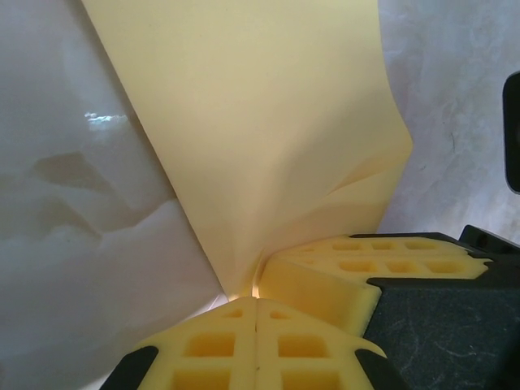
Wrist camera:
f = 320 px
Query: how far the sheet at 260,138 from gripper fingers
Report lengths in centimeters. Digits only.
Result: 5.2
